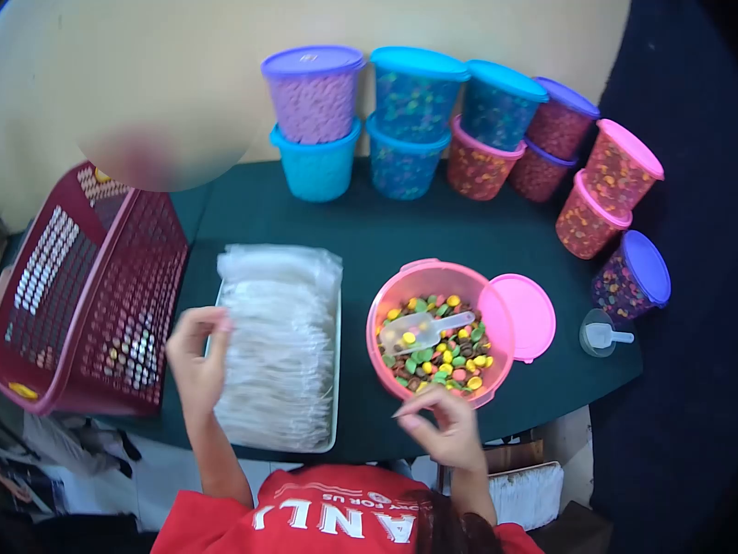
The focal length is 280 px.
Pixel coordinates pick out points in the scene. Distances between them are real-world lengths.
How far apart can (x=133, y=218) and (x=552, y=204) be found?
1091mm

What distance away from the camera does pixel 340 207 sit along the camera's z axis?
2.403 ft

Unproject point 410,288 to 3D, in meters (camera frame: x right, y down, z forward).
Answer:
(0.072, 0.020, 0.485)

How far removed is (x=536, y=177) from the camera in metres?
0.71

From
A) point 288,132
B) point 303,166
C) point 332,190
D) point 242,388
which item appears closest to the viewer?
point 242,388

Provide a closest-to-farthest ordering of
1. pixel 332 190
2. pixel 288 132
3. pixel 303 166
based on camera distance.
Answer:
1. pixel 288 132
2. pixel 303 166
3. pixel 332 190

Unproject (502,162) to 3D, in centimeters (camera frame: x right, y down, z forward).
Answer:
(34.7, -28.9, 63.1)

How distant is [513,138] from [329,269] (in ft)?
1.78

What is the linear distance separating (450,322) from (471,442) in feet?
0.68

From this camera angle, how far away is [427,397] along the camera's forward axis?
0.24 meters

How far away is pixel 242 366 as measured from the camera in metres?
0.39

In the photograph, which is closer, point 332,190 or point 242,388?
point 242,388

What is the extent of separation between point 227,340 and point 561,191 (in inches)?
37.96

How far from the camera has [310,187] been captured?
666mm

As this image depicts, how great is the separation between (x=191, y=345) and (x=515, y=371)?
45.07 inches

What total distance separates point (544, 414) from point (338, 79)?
4.375ft

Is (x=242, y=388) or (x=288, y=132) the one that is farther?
(x=288, y=132)

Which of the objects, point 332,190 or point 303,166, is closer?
point 303,166

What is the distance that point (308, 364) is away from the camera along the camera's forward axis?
1.339 feet

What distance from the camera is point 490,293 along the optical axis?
0.59 m

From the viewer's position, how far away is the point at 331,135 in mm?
544

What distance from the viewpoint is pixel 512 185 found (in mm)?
789

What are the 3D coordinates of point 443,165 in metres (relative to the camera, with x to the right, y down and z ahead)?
(0.222, -0.325, 0.769)
